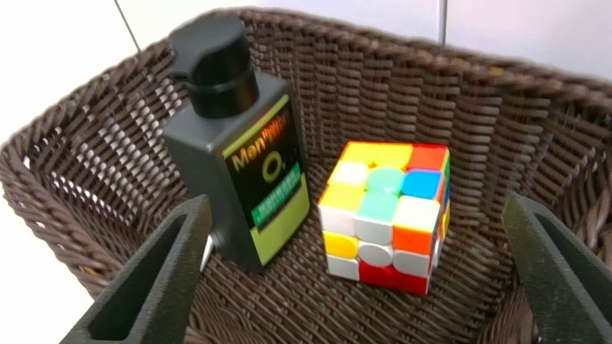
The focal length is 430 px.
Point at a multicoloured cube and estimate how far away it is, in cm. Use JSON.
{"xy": [384, 205], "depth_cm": 22.0}
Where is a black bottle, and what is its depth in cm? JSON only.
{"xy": [230, 135], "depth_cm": 19.4}
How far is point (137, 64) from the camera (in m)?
0.29
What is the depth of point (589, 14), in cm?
17.9
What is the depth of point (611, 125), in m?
0.17
